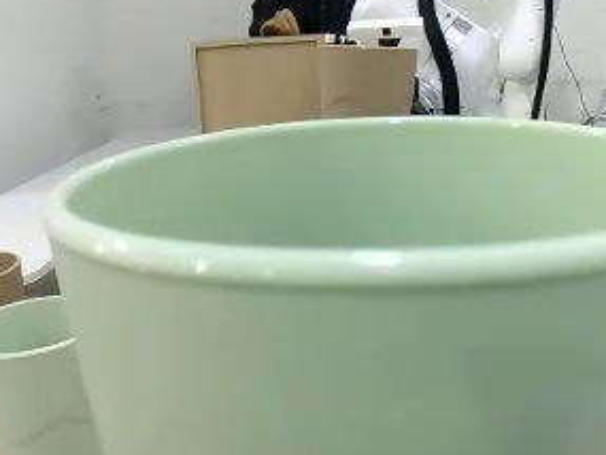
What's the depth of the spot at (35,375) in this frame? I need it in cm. about 37.2 cm
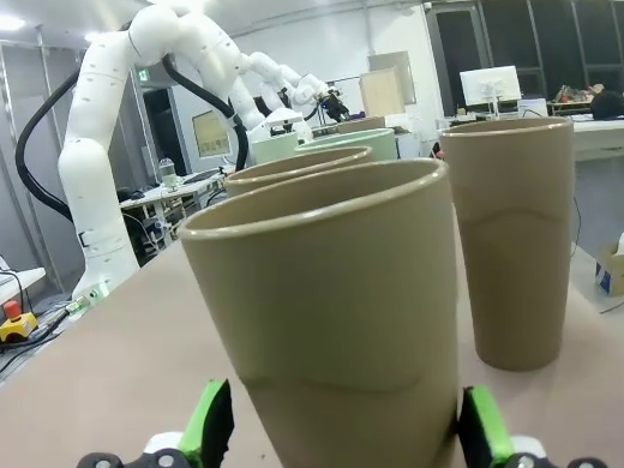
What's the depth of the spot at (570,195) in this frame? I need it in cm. about 23.1 cm
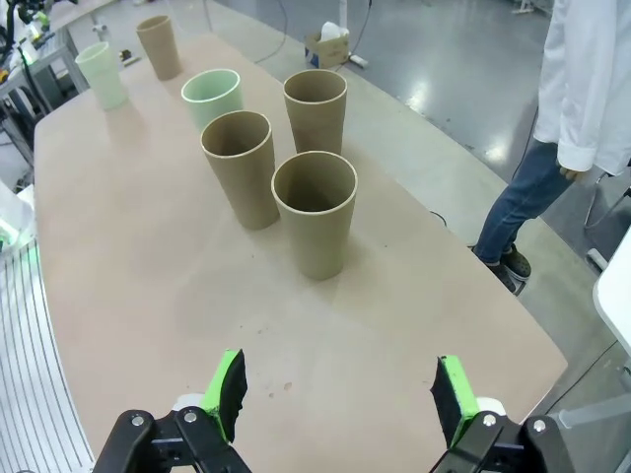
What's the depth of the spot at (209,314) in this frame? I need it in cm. about 45.4 cm
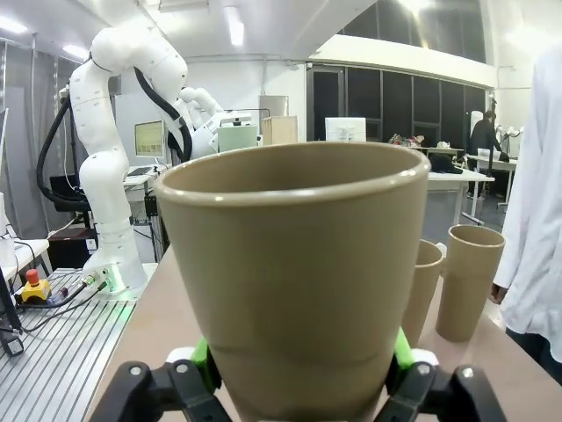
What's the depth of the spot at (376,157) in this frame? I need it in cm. about 9.8 cm
